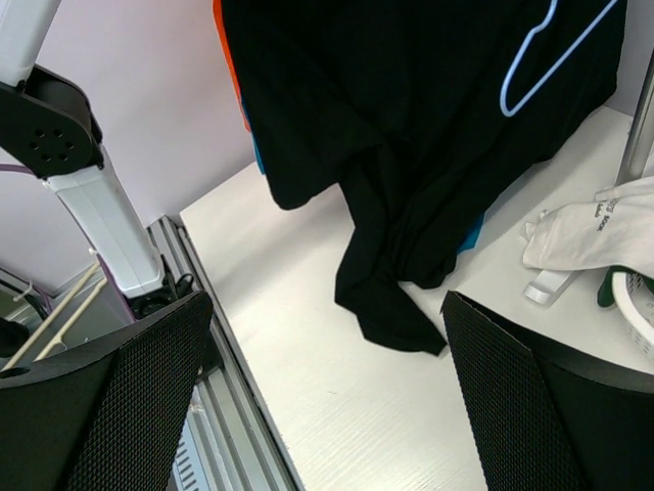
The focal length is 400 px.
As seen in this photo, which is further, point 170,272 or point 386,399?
point 170,272

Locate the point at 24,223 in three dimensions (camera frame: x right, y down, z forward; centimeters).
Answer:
(-56.2, -4.5, 72.1)

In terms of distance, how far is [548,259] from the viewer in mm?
484

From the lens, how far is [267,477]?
481mm

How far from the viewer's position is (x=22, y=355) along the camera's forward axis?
29.55 inches

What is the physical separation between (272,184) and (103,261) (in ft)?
0.798

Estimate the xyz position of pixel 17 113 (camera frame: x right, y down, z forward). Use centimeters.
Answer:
(-26.7, -11.5, 33.6)

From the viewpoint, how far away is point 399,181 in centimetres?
53.0

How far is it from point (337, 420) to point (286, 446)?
7.2 centimetres

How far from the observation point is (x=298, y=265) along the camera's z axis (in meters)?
0.659

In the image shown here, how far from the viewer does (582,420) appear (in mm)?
67

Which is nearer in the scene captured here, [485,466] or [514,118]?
[485,466]

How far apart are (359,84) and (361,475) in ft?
1.499

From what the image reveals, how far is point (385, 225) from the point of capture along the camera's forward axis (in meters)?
0.538

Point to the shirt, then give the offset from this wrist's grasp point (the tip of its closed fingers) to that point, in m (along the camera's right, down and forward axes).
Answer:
(409, 133), offset (0.100, -0.163, 0.359)

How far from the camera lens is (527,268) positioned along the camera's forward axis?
20.71 inches

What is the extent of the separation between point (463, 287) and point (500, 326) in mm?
456

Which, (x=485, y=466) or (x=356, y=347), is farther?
(x=356, y=347)
